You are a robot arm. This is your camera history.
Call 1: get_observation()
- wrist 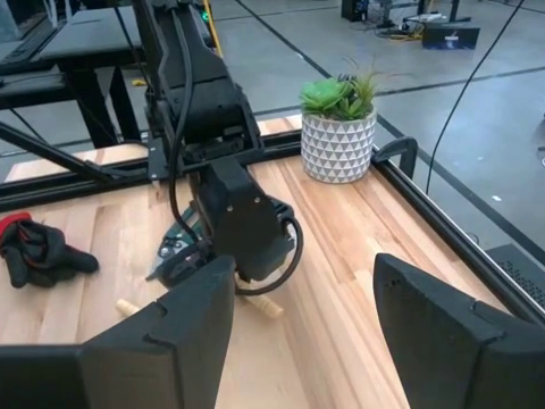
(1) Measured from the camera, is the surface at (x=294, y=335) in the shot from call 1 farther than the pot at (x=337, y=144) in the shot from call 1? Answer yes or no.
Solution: no
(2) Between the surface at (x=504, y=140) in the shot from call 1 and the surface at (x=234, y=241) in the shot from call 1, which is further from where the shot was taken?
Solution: the surface at (x=504, y=140) in the shot from call 1
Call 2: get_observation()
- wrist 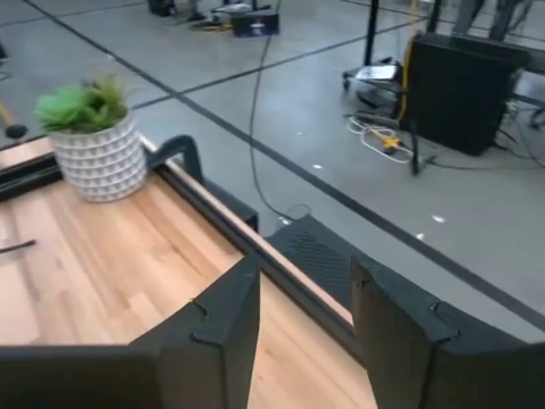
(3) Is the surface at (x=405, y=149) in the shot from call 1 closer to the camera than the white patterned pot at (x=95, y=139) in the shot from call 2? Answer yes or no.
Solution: no
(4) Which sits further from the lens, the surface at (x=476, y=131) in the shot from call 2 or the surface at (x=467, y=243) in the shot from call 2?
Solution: the surface at (x=476, y=131) in the shot from call 2
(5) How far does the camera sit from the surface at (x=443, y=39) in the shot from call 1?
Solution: 157.5 inches
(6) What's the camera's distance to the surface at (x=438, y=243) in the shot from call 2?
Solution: 66.4 inches
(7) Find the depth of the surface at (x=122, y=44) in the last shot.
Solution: 162.9 inches
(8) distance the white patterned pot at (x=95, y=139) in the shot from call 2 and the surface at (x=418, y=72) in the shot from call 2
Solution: 82.1 inches
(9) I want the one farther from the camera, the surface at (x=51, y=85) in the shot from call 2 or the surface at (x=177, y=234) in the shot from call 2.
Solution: the surface at (x=51, y=85) in the shot from call 2
